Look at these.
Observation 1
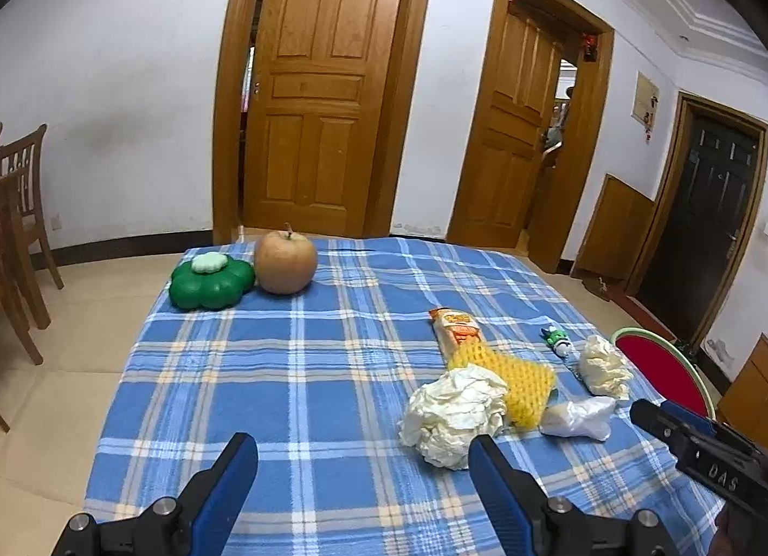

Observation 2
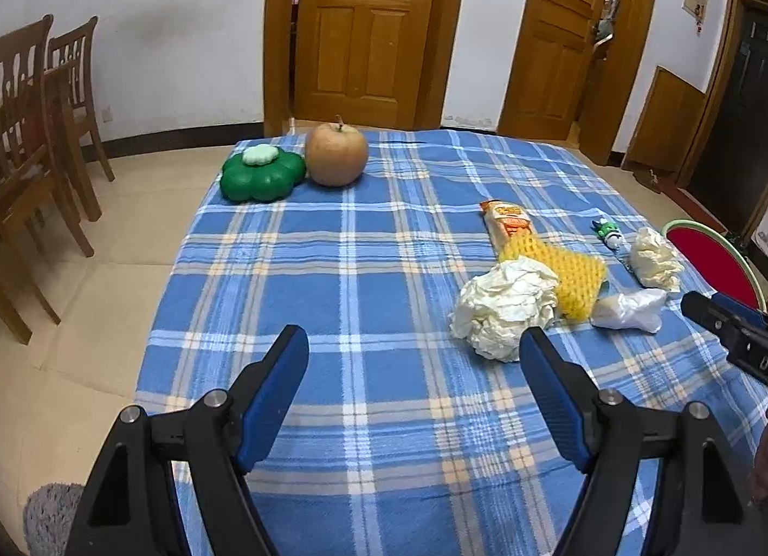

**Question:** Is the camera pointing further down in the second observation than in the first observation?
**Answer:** yes

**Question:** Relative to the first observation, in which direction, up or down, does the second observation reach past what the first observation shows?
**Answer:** down

